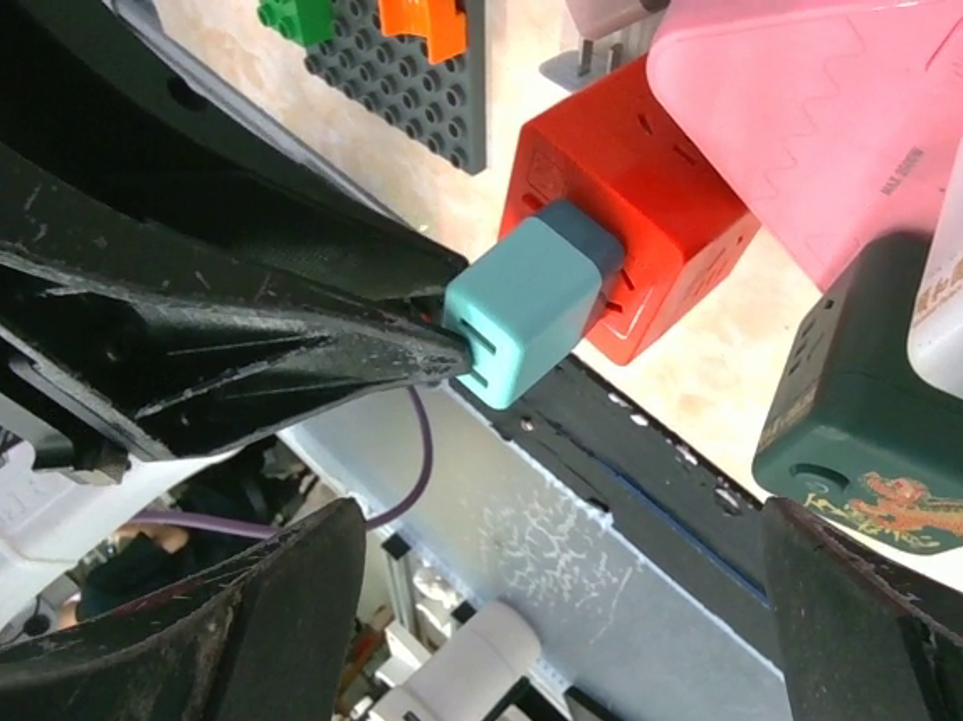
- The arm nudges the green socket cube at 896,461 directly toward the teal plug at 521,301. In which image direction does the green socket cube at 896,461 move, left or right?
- left
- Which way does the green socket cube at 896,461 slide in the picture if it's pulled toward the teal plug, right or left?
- left
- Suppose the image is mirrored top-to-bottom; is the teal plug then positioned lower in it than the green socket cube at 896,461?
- yes
